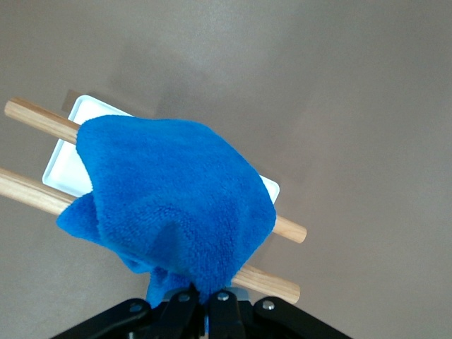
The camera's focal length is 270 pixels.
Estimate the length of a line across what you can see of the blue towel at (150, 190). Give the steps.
Real size ≈ 13.4 cm
Edges: (79, 130), (241, 267)
Size in pixels = sqrt((241 - 79)^2 + (267 - 130)^2) = 212 px
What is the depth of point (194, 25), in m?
0.295
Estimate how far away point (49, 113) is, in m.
0.185
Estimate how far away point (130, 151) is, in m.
0.174
